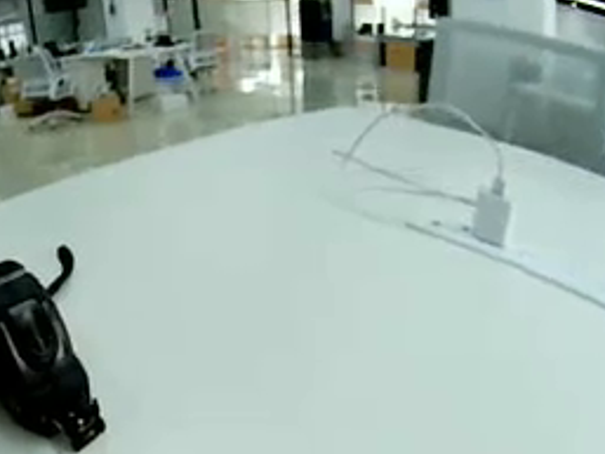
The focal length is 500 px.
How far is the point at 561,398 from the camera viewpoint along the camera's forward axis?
30.3cm

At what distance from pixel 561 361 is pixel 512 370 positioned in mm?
54

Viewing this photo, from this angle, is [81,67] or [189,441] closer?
[189,441]

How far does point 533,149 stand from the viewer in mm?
1089

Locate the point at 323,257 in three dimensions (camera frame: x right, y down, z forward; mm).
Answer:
(19, 27, 451)

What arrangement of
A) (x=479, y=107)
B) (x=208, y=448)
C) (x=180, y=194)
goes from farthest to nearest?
(x=479, y=107) → (x=180, y=194) → (x=208, y=448)

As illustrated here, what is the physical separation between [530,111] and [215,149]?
765 mm

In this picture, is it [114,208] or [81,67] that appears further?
[81,67]

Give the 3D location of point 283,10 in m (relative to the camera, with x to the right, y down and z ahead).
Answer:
(-0.066, -2.682, 5.835)

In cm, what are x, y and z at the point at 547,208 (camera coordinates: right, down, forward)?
(34.4, -3.9, 63.6)

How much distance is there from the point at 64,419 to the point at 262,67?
5.216 meters

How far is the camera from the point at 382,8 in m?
5.637

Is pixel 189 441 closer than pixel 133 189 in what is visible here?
Yes

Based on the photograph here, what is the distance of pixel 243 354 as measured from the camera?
1.052 feet

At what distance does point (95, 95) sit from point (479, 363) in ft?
15.283

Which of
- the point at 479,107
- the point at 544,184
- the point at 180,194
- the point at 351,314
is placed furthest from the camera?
the point at 479,107

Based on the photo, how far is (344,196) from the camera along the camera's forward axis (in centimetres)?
59.5

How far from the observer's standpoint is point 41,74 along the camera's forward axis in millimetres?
4478

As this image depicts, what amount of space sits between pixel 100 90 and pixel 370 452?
470.7 centimetres

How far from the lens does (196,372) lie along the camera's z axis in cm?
29.9

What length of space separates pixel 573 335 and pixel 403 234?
202 mm

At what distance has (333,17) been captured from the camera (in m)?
5.779

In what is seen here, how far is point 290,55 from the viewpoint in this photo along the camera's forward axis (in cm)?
532.6
